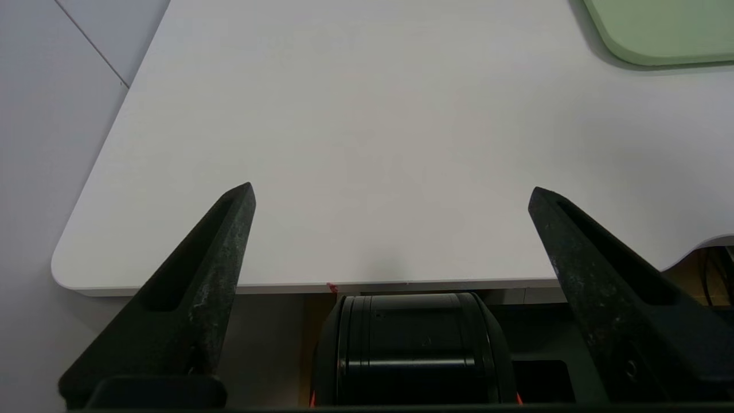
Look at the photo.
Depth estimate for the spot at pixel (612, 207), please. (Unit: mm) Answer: 237
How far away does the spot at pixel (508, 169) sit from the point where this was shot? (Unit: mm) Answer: 259
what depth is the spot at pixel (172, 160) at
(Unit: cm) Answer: 29.3
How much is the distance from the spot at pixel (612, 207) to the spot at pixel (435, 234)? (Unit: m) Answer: 0.116
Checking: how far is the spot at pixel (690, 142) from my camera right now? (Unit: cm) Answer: 25.7
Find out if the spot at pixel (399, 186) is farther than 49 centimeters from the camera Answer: no
